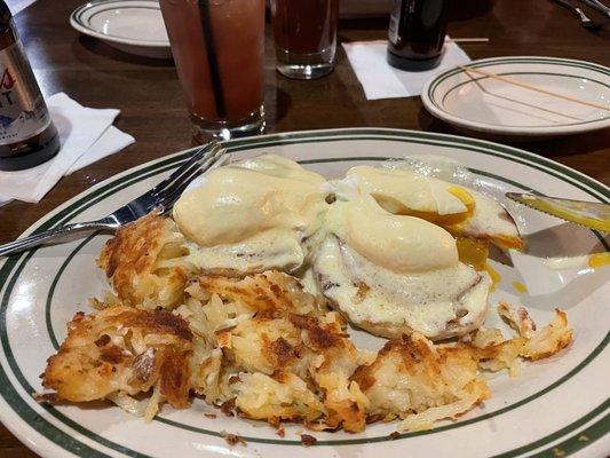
Q: From this vantage point, how far off is the white paper napkin at [390, 76]? No need to be exact. Spell it out.
A: Seventy-seven centimetres
Q: Can you estimate how long the white paper napkin at [390, 76] is? No need to be exact. Spell it out.
A: Eleven centimetres
